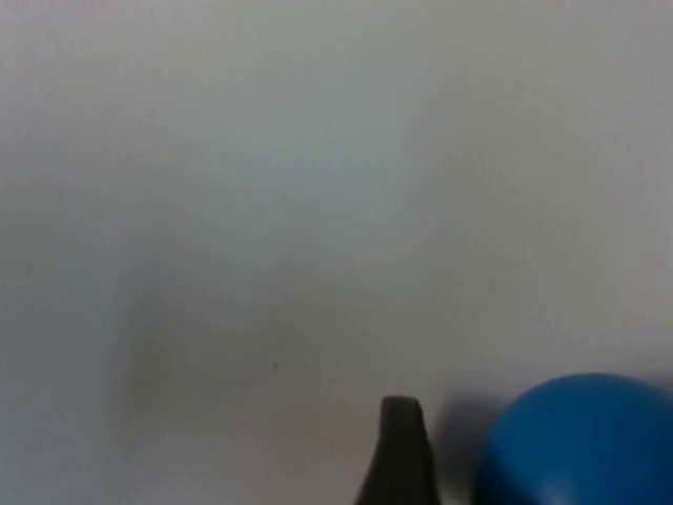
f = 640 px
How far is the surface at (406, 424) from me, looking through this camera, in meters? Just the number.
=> 0.10
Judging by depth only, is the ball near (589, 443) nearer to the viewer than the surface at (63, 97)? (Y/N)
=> Y
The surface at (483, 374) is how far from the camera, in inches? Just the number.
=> 5
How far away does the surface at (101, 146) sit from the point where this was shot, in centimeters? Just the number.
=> 13
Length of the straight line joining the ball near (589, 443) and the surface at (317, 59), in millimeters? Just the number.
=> 85
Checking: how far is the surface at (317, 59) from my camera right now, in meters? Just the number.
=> 0.13
